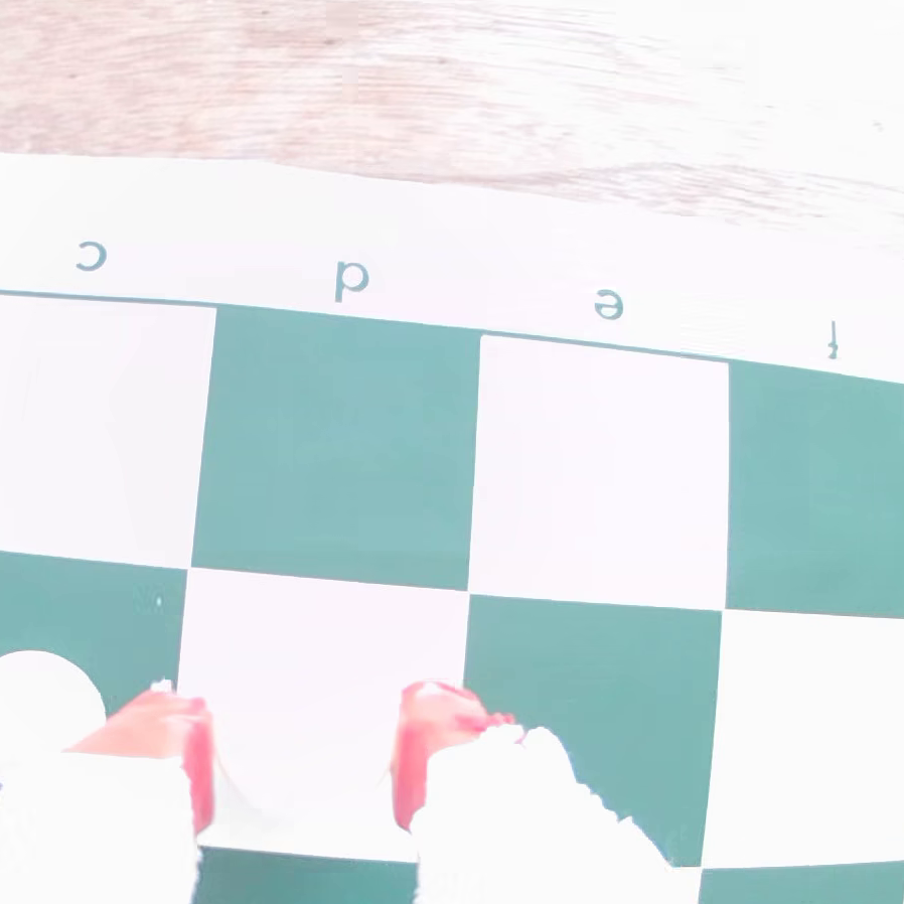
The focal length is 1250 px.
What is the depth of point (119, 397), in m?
0.171
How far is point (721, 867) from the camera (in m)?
0.159
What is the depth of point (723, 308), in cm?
17.5
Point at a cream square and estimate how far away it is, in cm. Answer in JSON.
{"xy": [64, 474], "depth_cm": 16.9}
